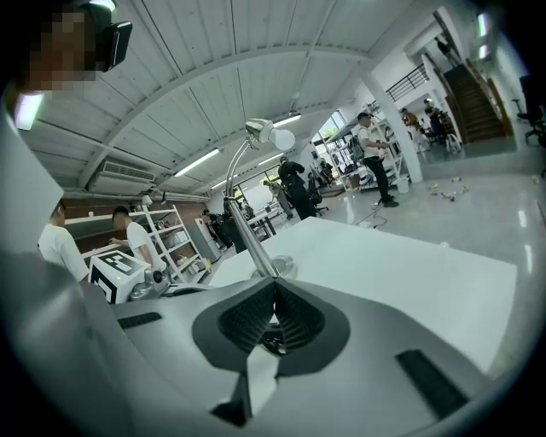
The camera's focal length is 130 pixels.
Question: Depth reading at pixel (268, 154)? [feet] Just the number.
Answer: 14.4

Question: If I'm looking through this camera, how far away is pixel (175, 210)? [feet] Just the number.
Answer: 9.3

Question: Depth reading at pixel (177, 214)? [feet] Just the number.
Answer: 9.4

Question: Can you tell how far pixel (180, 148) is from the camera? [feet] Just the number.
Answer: 7.5

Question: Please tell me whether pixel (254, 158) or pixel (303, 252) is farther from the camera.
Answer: pixel (254, 158)

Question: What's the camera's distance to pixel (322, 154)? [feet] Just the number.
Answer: 15.1

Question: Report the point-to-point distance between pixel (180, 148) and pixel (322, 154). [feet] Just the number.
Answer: 15.3

